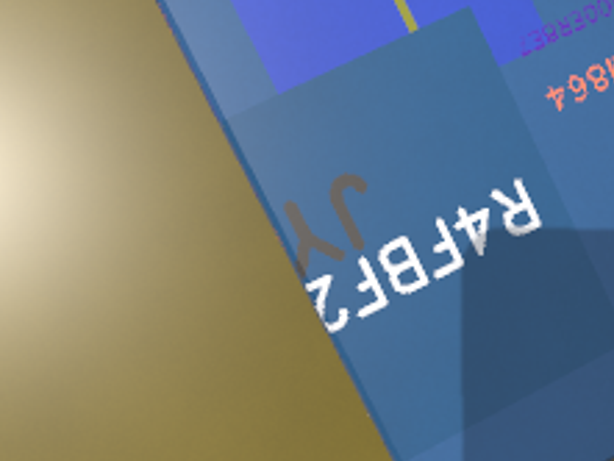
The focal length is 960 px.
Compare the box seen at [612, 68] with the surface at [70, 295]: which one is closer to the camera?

box seen at [612, 68]

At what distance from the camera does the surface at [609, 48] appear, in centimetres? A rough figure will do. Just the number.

14

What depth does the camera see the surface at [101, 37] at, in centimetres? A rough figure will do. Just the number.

18

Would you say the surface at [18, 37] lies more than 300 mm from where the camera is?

no

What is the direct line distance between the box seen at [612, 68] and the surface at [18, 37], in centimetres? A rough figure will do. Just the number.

11

